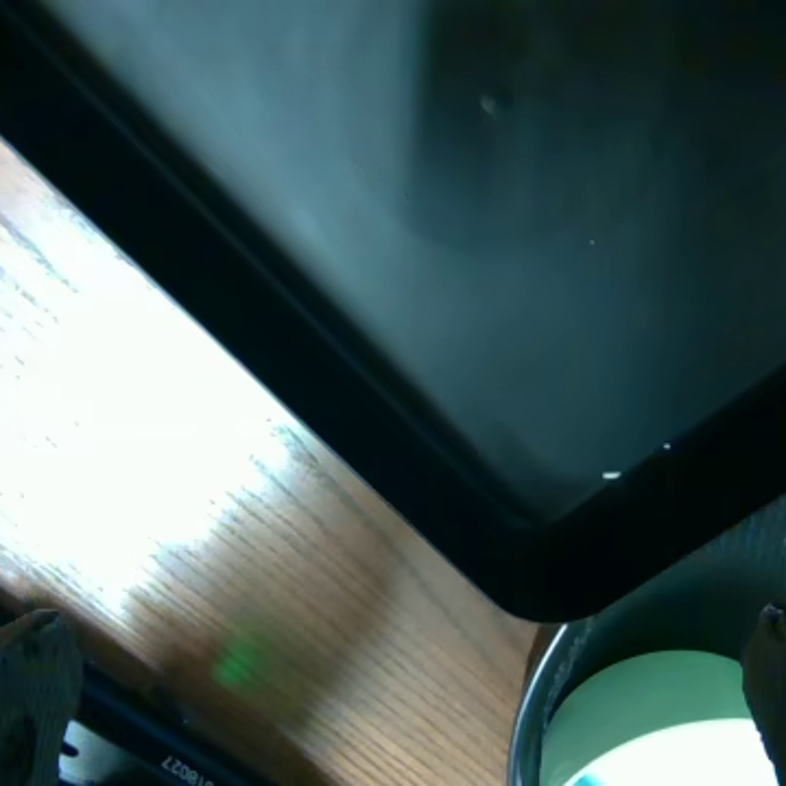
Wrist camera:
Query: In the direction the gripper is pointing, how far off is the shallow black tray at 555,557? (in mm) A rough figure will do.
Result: Ignoring sideways offset, the shallow black tray at 555,557 is ahead of the fingertips along the tool axis by 125 mm.
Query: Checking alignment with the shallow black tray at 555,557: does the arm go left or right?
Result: The side of the gripper that the shallow black tray at 555,557 is on is the right.
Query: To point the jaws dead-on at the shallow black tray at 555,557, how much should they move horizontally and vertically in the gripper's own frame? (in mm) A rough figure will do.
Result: The sideways and vertical offset from the gripper's axis to the shallow black tray at 555,557 is 49 mm right and 86 mm down.
